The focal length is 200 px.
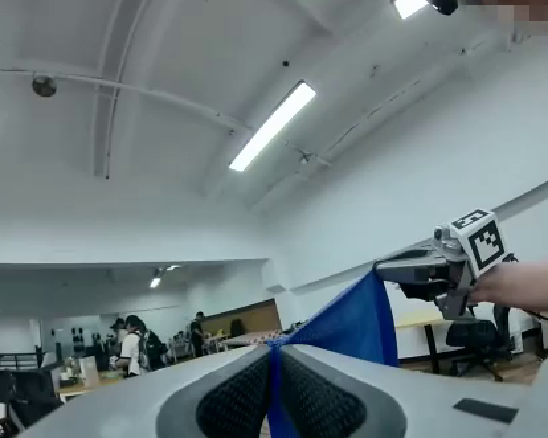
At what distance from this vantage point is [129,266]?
213.6 centimetres

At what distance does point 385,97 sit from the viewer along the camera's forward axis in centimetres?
210.5

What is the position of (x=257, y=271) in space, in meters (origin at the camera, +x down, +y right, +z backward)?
(1.073, -0.336, -3.949)

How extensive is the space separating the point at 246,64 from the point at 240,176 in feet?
5.51

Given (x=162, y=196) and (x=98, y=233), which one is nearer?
(x=98, y=233)

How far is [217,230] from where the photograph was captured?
3098 mm

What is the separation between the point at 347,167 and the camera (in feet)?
9.14

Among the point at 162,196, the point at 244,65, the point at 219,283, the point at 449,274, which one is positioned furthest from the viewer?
the point at 219,283

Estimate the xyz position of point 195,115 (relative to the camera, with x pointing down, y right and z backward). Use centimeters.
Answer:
(-122.0, -89.7, -216.1)

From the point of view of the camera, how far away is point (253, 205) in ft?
12.08

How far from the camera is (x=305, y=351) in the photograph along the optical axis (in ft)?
0.28

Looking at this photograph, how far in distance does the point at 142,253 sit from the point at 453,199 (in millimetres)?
3675

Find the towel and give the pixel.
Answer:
(352, 324)

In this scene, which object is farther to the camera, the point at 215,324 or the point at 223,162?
the point at 215,324

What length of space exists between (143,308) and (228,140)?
446.0 cm

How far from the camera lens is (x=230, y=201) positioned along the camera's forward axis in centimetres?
356.6

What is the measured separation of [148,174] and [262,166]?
170.5cm

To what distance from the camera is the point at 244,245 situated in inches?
129.54
